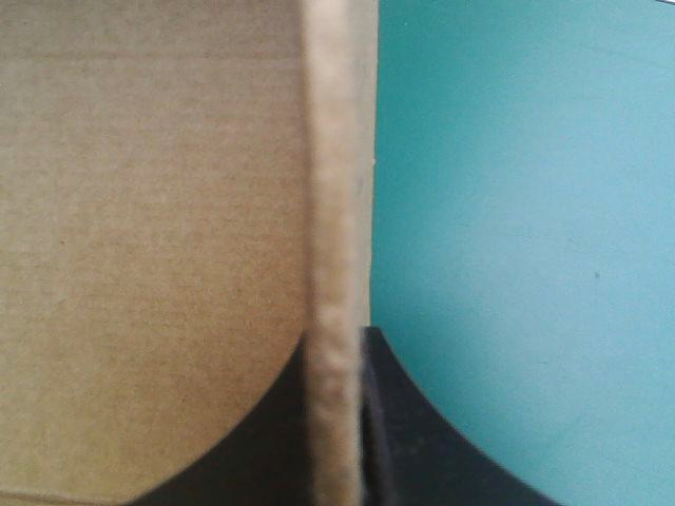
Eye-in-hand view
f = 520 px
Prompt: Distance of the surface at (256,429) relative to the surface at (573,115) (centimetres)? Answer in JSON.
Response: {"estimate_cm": 36.9}

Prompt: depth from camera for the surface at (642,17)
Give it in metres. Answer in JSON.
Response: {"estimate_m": 0.390}

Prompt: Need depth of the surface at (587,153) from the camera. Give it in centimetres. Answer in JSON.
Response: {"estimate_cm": 36.7}

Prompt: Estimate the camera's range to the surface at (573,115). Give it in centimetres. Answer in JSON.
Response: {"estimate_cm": 37.9}

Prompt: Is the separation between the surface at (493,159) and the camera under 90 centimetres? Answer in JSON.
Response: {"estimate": true}

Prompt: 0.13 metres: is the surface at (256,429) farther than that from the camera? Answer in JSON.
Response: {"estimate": false}

